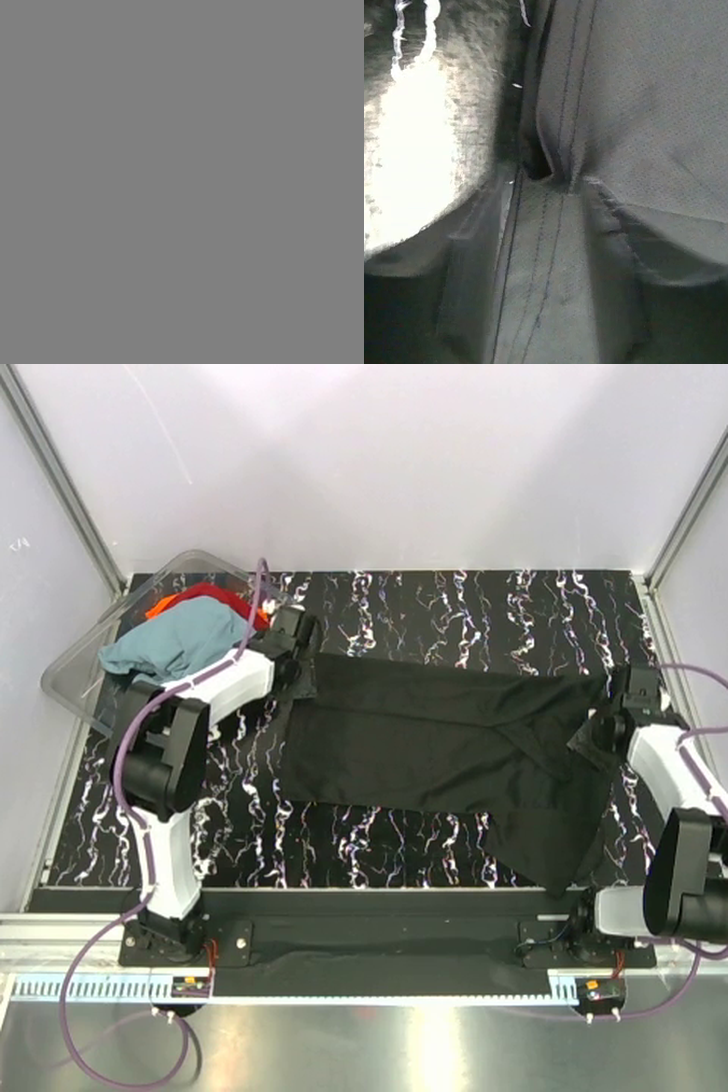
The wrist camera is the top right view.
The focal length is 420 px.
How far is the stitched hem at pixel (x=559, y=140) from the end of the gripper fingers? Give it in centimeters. 2.1 cm.
